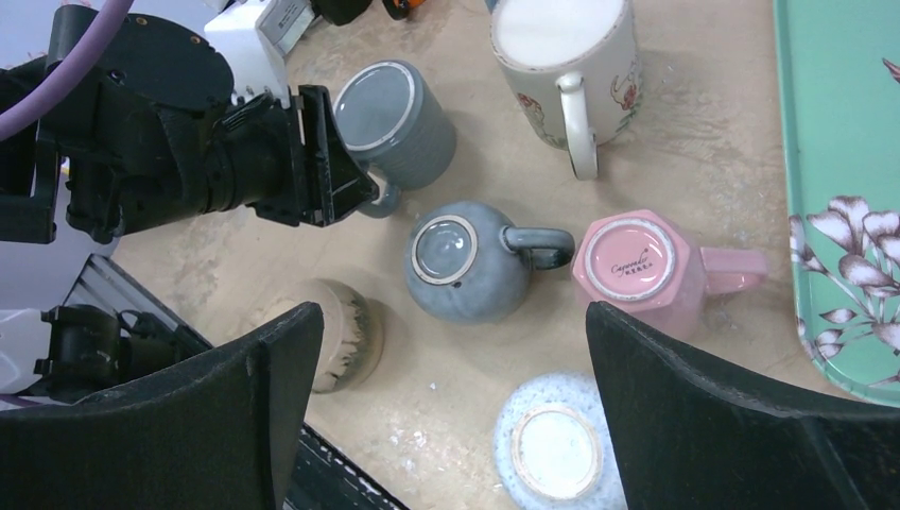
### When painting this scene from back to front, would the grey mug at (395, 126) be painted after the pink mug at (642, 268)?
No

### If an object sitting exactly at the photo's centre swapped places with the pink mug at (642, 268), which way would the pink mug at (642, 268) move, right or left?
Left

### If the pink mug at (642, 268) stays put and the grey mug at (395, 126) is nudged so they separate, which way is the grey mug at (395, 126) nudged, right or left, as the camera sees it?
Left

### Which side edge, right or left, could the green flowered tray at (838, 34) reach only after the longer sideways trip?
Left

### If the image is read out row by row starting from the top, is the pink mug at (642, 268) reached after the grey mug at (395, 126)?
Yes

### To set a cup down right next to the green flowered tray at (838, 34), which side of the image should it go on, left or right?
Right

